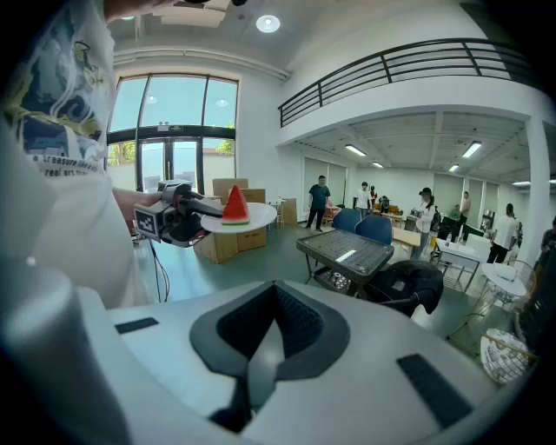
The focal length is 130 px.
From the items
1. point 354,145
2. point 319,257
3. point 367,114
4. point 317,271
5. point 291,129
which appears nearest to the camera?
point 319,257

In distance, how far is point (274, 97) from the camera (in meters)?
3.198

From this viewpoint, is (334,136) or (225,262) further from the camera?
(334,136)

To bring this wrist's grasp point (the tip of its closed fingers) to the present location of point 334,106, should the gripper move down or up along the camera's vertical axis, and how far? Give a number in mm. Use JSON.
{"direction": "up", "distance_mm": 2099}

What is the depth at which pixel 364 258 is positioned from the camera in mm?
752

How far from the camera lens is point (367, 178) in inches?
222.91

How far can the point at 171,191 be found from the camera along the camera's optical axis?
0.212 metres

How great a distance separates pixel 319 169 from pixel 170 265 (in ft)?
17.368

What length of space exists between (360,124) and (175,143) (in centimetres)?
430.7

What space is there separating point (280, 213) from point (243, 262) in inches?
78.66

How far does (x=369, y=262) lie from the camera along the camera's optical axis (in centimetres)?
69.5

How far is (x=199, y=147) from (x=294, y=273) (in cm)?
350.5

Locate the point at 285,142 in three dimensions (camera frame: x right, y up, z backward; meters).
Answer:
(0.185, 2.054, -3.284)

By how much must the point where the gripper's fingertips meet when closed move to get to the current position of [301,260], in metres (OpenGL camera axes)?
(0.364, -0.598, -1.843)

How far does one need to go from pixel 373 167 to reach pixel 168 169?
7838mm

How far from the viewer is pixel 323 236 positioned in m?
1.157

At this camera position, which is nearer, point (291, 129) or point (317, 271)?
point (317, 271)

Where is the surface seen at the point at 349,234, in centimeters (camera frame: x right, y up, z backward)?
(71.0, -16.3, -121.9)

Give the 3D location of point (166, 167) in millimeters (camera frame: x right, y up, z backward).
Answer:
(-2686, 1212, -2478)

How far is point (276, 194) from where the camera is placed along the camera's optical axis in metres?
4.021

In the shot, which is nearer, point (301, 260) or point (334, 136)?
point (301, 260)

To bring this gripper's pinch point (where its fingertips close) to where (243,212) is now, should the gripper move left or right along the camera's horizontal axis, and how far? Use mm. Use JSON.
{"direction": "left", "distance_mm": 56}

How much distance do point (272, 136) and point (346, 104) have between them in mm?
2293

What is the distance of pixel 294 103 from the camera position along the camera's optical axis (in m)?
2.847

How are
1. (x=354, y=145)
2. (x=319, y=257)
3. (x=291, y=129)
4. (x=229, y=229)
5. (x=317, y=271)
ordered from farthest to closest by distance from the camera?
(x=354, y=145), (x=291, y=129), (x=317, y=271), (x=319, y=257), (x=229, y=229)

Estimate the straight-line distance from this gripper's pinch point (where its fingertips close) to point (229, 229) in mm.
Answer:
134

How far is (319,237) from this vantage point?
1140 millimetres
